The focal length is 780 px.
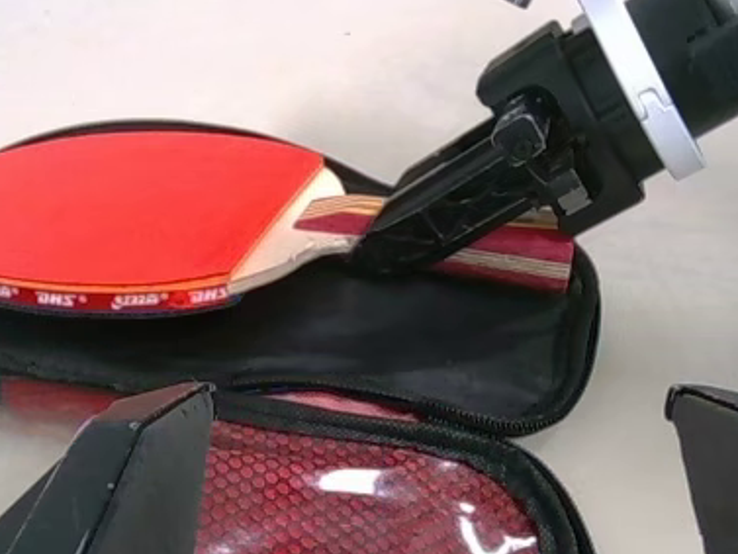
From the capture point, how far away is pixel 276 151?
319mm

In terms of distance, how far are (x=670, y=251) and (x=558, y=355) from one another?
0.292 ft

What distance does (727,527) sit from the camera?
86 millimetres

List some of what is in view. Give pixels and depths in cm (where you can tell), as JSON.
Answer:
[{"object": "open soft zip case", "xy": [343, 359], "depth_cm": 25.4}, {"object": "round red-rubber table tennis paddle", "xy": [118, 222]}]

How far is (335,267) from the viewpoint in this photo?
0.28m

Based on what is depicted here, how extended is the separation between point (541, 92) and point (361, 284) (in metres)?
0.09

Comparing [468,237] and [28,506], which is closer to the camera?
[28,506]

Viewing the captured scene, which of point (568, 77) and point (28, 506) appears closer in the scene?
point (28, 506)

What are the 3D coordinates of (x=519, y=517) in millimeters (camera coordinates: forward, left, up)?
(196, -39, -63)

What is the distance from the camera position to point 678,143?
219mm

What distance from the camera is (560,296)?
0.27m

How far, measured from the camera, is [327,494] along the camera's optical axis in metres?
0.20

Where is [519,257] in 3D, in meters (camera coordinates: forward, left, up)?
(0.268, -0.052, 0.006)

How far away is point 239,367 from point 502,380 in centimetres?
8.5

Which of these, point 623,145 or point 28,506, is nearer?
point 28,506

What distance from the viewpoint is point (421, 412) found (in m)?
0.23

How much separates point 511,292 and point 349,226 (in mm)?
63

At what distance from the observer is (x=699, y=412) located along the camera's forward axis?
9.6 cm
